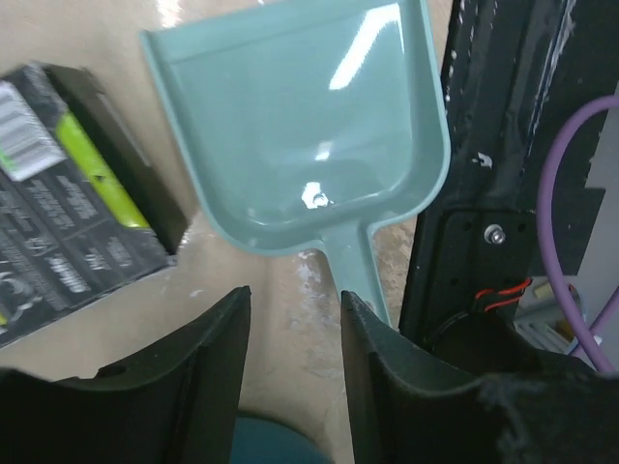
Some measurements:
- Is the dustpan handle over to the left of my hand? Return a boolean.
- False
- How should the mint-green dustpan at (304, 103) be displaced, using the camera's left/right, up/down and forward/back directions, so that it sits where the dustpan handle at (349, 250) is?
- Right by 0.026 meters, then down by 0.083 meters, then forward by 0.005 meters.
